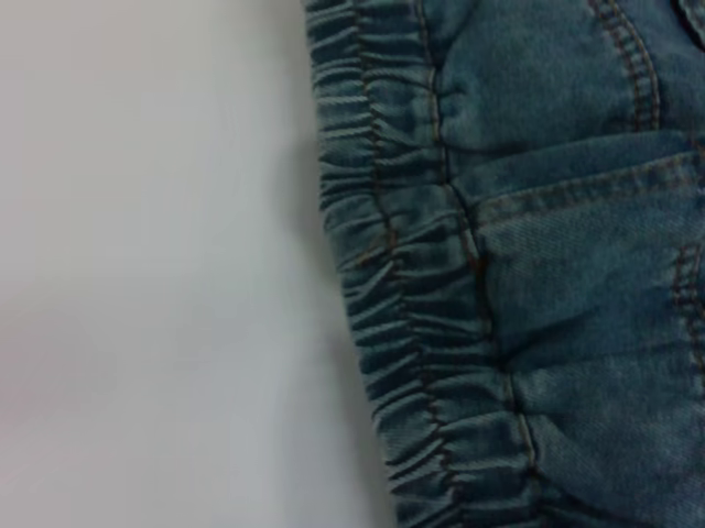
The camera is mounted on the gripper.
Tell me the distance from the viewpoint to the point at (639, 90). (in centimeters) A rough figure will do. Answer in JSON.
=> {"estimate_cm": 22}
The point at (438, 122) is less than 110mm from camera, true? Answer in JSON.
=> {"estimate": false}
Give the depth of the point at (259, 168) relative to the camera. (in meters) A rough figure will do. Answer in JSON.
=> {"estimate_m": 0.24}
